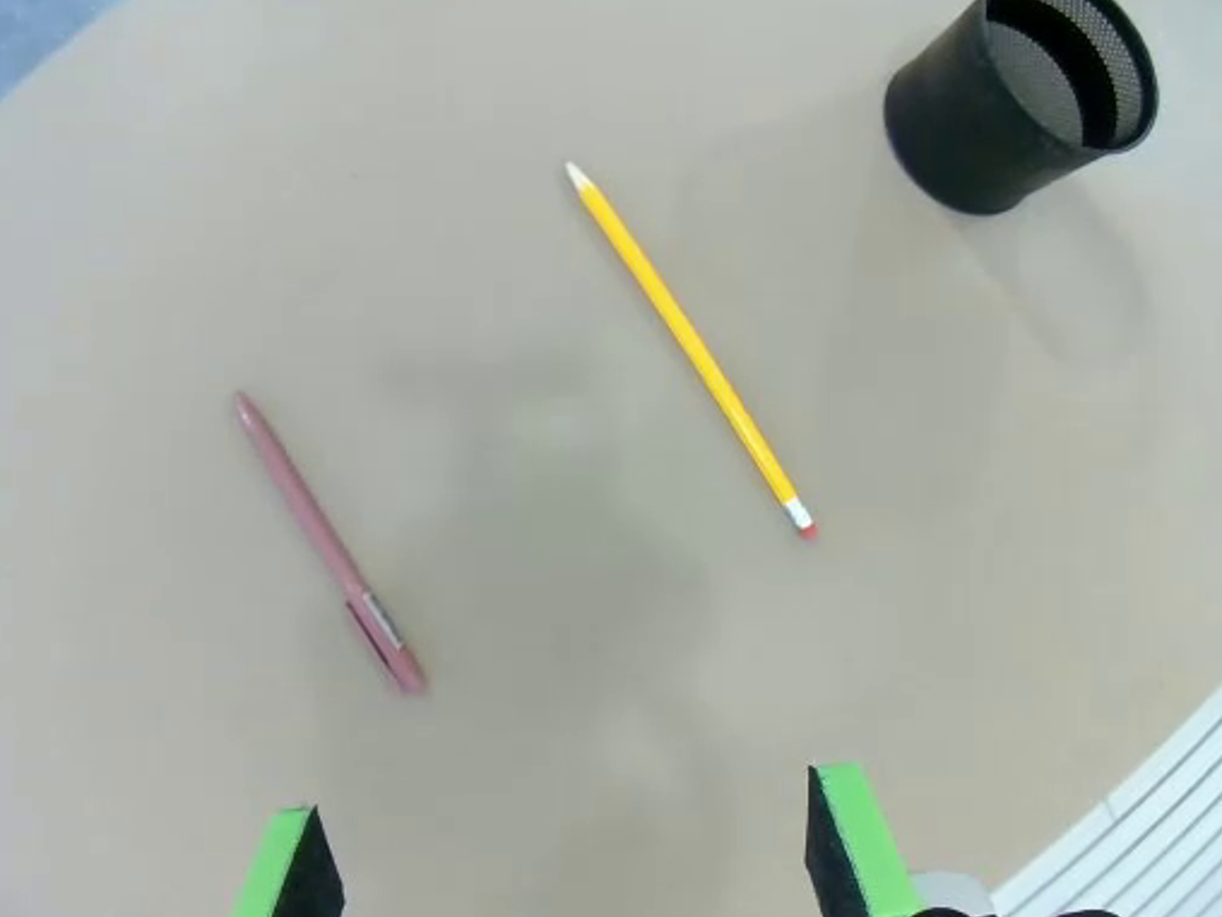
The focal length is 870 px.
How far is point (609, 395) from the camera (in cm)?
35.0
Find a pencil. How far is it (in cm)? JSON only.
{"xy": [693, 352], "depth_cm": 34.4}
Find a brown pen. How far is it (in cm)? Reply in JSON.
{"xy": [330, 549], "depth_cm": 35.1}
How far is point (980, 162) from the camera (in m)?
0.30
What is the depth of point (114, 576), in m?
0.35
